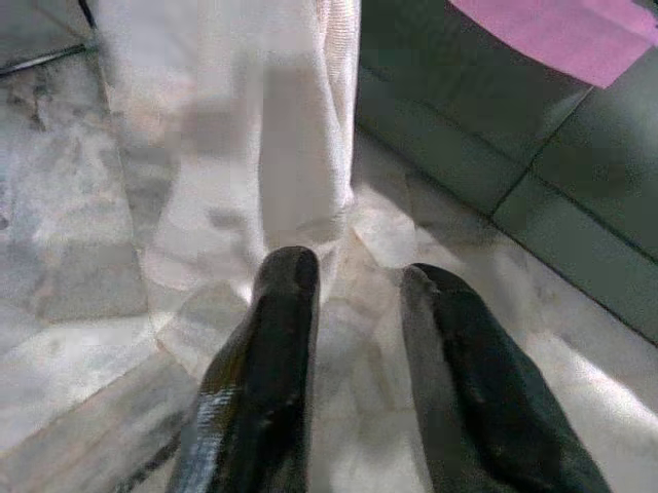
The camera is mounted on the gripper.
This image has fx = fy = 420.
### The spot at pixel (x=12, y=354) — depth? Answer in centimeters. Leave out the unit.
67.6

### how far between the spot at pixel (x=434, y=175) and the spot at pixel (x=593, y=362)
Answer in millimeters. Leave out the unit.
519

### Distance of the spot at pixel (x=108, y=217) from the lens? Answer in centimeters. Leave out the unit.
83.6

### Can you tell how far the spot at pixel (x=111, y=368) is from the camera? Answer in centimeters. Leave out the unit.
68.9

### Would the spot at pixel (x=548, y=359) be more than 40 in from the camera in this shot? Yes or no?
no

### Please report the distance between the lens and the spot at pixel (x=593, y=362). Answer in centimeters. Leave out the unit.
84.5

